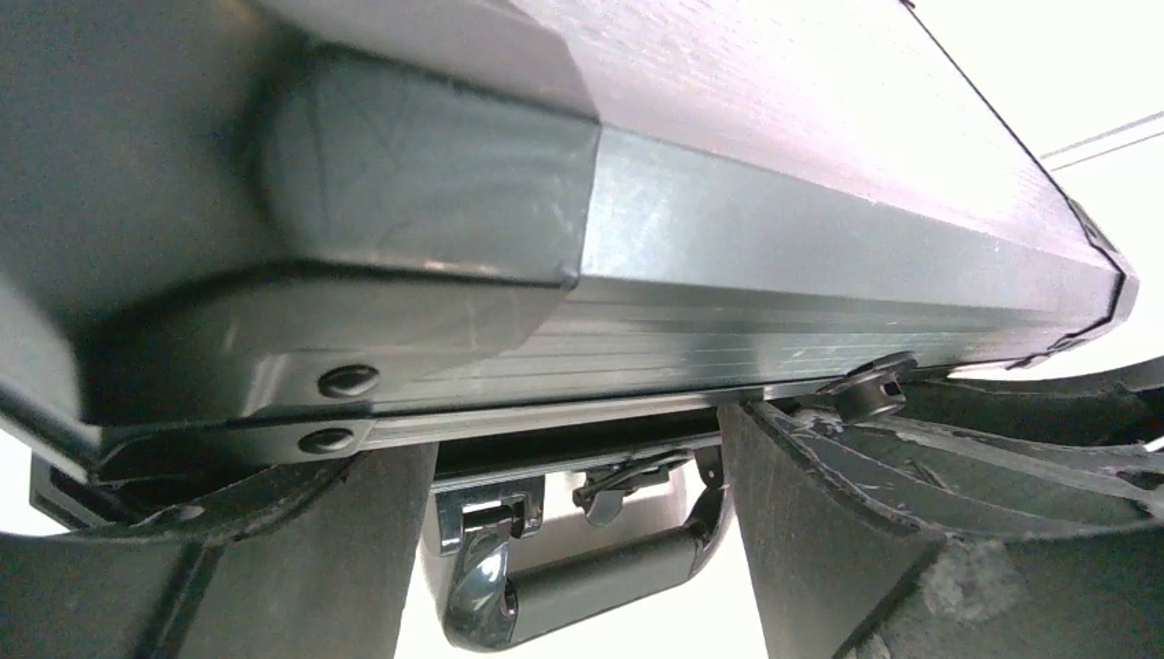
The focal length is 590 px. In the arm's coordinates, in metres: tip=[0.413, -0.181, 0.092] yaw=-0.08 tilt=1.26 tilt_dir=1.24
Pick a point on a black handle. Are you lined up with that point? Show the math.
Black handle: at (503, 607)
Going straight down, the gripper lands at: (578, 401)
Error right in the image ≈ 0.020 m, ignoring height (the point only appears left of the landing spot because of the viewpoint)
Error up in the image ≈ -0.057 m
Image right, in the arm's axes = (cos(yaw), sin(yaw)) = (cos(-0.08), sin(-0.08)) = (0.997, -0.080)
Image up, in the arm's axes = (-sin(yaw), cos(yaw)) = (0.080, 0.997)
Move = error right × image right + error up × image up = 0.020 × (0.997, -0.080) + (-0.057) × (0.080, 0.997) = (0.015, -0.058) m
Target = tip + move = (0.413, -0.181) + (0.015, -0.058) = (0.428, -0.239) m
Distance to move = √(0.015² + (-0.058)²) = 0.060 m
Lined up (within 0.02 m)? 0.060 ≥ 0.02, so no
